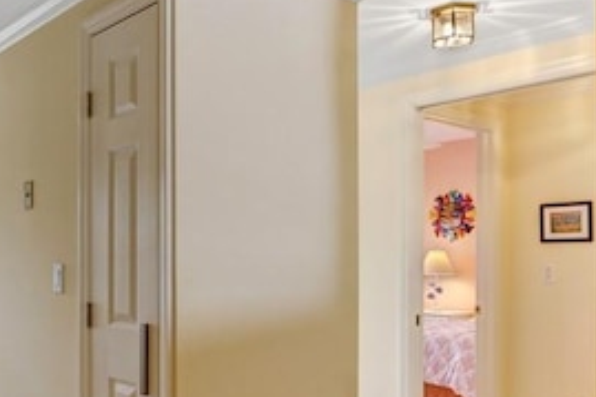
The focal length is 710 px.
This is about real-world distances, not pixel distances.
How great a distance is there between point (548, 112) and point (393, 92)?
1164mm

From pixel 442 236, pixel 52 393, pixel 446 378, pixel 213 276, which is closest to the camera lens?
pixel 213 276

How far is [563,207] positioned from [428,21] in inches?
71.4

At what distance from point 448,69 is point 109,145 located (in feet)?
7.33

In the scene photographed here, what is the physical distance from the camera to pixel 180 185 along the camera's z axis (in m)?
2.28

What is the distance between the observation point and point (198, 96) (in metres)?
2.35

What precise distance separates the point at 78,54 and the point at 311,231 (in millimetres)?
1135

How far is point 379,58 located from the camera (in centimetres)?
410

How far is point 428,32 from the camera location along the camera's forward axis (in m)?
3.73

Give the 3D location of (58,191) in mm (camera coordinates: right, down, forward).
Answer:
(-981, -33, 2814)

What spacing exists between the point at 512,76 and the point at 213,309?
2306 mm

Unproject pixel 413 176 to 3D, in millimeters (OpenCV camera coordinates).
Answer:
(605, -110, 4226)

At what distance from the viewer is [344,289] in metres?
2.85

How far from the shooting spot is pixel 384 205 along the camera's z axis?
4279 millimetres

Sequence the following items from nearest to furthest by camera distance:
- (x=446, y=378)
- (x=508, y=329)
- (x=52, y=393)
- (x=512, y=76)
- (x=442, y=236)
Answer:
(x=52, y=393)
(x=512, y=76)
(x=508, y=329)
(x=446, y=378)
(x=442, y=236)

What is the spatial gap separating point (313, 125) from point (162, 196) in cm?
73

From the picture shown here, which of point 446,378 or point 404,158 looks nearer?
point 404,158

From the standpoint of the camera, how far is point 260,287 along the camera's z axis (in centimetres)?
251

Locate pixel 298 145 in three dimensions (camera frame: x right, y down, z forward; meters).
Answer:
(-0.01, -0.19, 2.69)

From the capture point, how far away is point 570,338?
4726mm

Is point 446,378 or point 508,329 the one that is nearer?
point 508,329

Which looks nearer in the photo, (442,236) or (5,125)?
(5,125)

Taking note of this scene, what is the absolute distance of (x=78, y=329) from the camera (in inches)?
103
